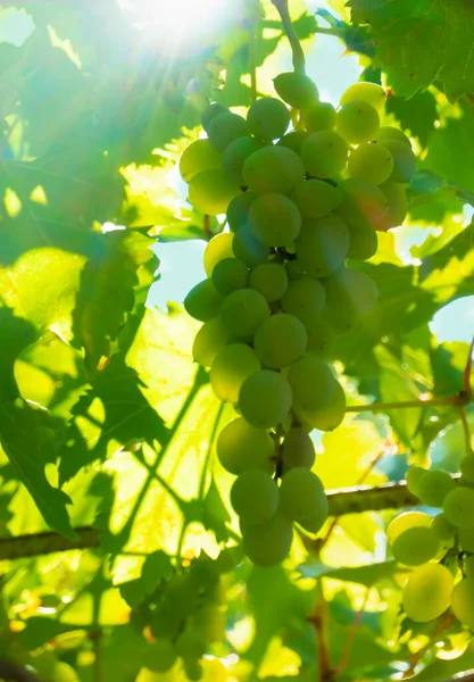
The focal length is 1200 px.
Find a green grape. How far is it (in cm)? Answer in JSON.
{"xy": [232, 371], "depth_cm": 43.7}
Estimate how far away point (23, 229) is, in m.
0.53
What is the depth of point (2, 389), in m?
0.51
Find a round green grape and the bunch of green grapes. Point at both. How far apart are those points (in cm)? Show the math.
Round green grape: pixel (323, 244), depth ≈ 45.0 cm
Bunch of green grapes: pixel (289, 284), depth ≈ 45.5 cm
Difference in the image plane ≈ 1.9 cm
Depth difference = 45.5 - 45.0 = 0.5 cm
Straight-line distance = sqrt(difference in the image plane^2 + depth difference^2) = sqrt(1.9^2 + 0.5^2) = 2.0 cm
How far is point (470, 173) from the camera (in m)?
0.65
